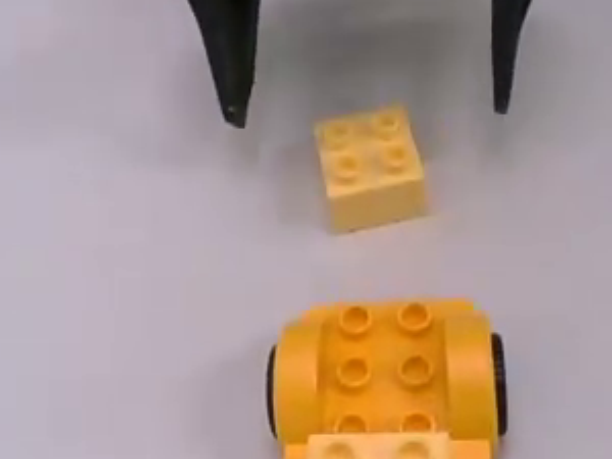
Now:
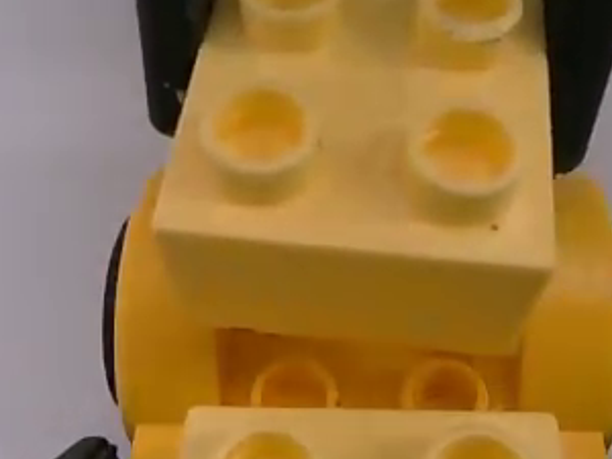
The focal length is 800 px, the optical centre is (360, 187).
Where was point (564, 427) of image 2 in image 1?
[460, 437]
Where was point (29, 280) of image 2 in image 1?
[215, 379]
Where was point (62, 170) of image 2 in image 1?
[223, 316]
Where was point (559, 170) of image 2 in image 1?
moved
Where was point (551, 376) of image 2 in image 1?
[459, 410]
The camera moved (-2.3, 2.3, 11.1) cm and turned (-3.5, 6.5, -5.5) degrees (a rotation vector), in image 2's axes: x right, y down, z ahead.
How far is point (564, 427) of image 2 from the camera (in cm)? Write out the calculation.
Same point in image 1: (460, 437)
Lens distortion: small
Without the rotation = (460, 437) rotated by (3.5, -6.5, 5.5) degrees = (346, 387)
Parallax in x = 346 − 564 = -218 px
Pixels from centre = 346 − 360 = -14 px
Depth = (focal length × move right − pixels from centre × move ahead) ÷ parallax = (800 × (-2.3) − (-14) × 11.1) ÷ (-218) = (-1840 − (-155.4)) ÷ (-218) = -1684.6 ÷ (-218) = 7.7 cm
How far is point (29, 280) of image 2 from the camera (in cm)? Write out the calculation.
Same point in image 1: (215, 379)
Lens distortion: small
Without the rotation = (215, 379) rotated by (3.5, -6.5, 5.5) degrees = (105, 313)
Parallax in x = 105 − 29 = 76 px
Pixels from centre = 105 − 360 = -255 px
Depth = (focal length × move right − pixels from centre × move ahead) ÷ parallax = (800 × (-2.3) − (-255) × 11.1) ÷ 76 = (-1840 − (-2830.5)) ÷ 76 = 990.5 ÷ 76 = 13.0 cm
